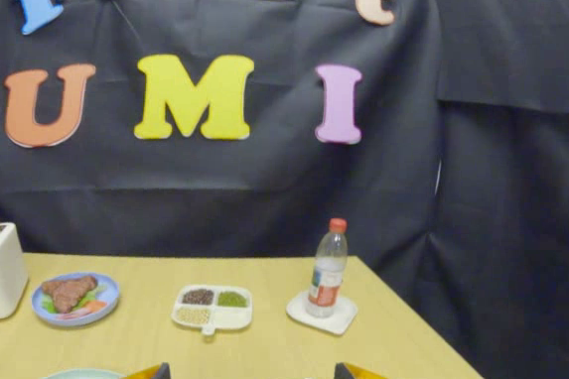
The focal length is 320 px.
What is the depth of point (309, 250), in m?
1.097
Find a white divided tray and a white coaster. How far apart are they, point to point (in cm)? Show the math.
White divided tray: at (208, 316), depth ≈ 58.8 cm
White coaster: at (340, 318), depth ≈ 62.0 cm
Offset in the image plane ≈ 26.3 cm
Depth offset = 62.0 - 58.8 = 3.2 cm
Straight-line distance = √(offset in the image plane² + depth offset²) = √(26.3² + 3.2²) = 26.5 cm
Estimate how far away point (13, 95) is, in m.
0.687
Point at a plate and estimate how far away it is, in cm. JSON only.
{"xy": [106, 287], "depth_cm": 64.9}
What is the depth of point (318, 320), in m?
0.614
